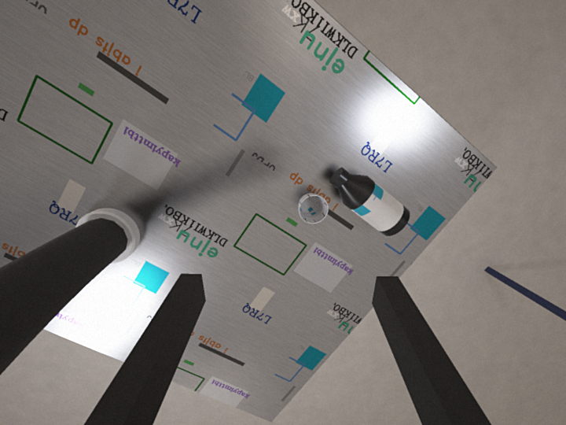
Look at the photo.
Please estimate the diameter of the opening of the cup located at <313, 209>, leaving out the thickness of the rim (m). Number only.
0.044

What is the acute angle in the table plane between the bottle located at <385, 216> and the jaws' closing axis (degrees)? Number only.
37

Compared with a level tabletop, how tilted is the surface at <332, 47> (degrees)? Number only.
0

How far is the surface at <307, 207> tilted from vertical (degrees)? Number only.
89

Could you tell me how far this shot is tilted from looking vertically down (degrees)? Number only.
18

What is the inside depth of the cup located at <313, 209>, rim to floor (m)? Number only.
0.036

